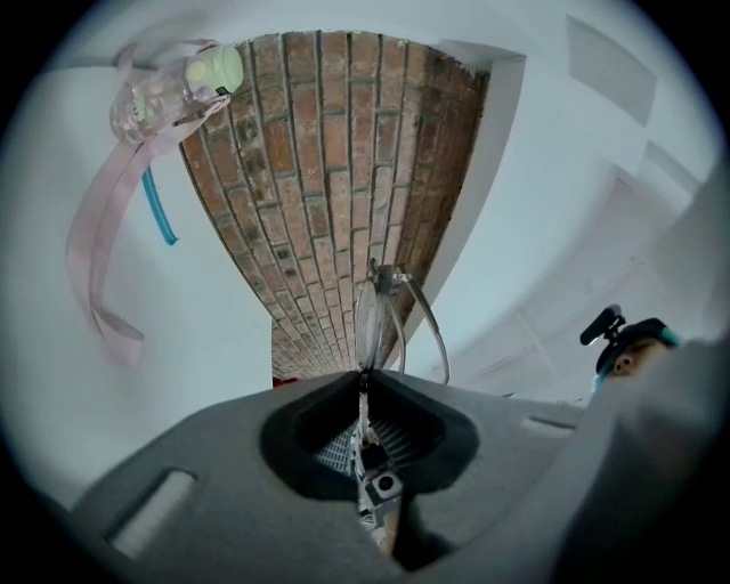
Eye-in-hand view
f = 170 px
From the lens, point (383, 188) is about 419 millimeters away.
In the real scene, point (343, 228) and point (281, 376) are separated by 1473 millimeters, point to point.
The segment joining point (261, 303) and point (383, 188) has a length of 576 millimeters.
A straight line from point (402, 238) to point (427, 251) would be 155 millimeters long.
Between point (261, 303) and point (459, 146), the more distant from the lens is point (261, 303).
The z-distance from the camera to point (343, 228) is 478 millimeters.
